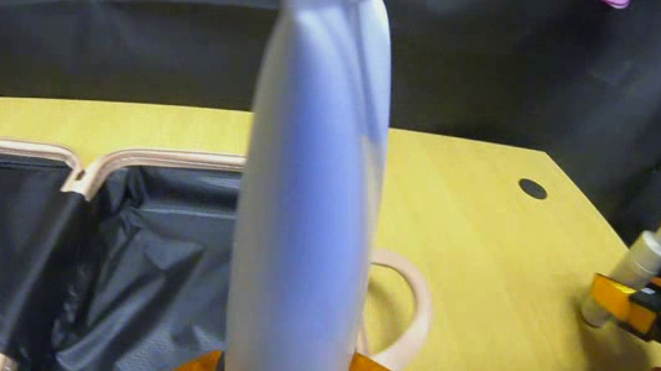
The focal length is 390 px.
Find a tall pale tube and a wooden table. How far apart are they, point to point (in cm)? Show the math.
Tall pale tube: at (307, 194), depth ≈ 8.0 cm
Wooden table: at (488, 280), depth ≈ 35.9 cm
Difference across the image ≈ 23.2 cm
Depth difference = 35.9 - 8.0 = 27.9 cm
Straight-line distance = sqrt(difference across the image^2 + depth difference^2) = sqrt(23.2^2 + 27.9^2) = 36.3 cm
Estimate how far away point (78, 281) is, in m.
0.255
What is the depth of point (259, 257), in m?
0.085
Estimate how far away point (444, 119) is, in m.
0.584
